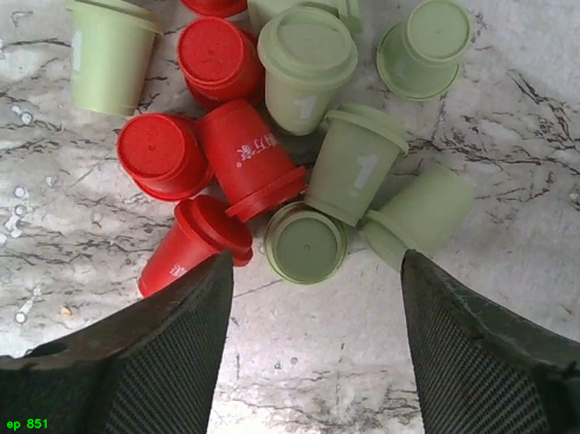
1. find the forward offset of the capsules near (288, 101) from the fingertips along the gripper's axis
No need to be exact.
0.06 metres.
